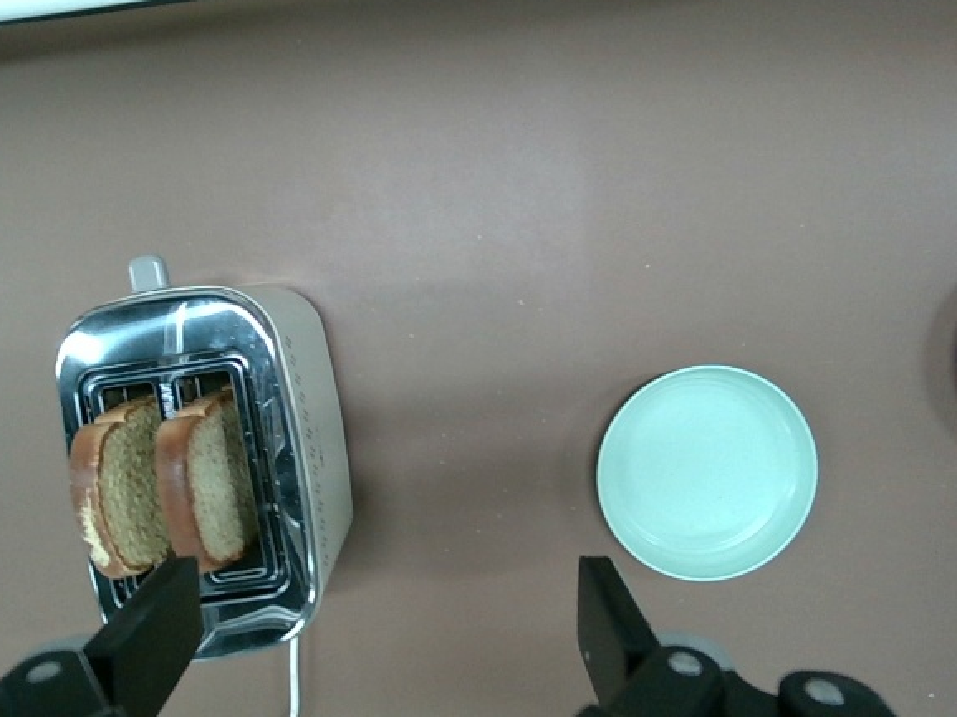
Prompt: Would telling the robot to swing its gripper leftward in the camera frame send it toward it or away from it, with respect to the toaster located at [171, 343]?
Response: Toward it.

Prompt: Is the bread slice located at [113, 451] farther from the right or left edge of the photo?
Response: Right.

